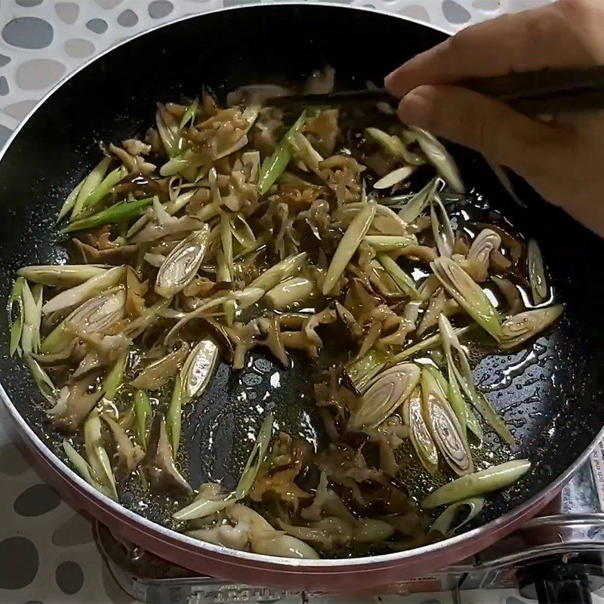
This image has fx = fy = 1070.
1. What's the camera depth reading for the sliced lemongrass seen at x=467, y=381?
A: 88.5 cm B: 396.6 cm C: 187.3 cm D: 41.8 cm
D
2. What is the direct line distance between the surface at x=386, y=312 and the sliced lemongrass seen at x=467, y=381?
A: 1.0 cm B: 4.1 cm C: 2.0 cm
B
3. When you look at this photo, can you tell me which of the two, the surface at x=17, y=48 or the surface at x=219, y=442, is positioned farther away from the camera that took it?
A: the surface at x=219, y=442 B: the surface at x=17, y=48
B
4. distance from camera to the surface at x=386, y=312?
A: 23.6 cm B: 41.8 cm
B
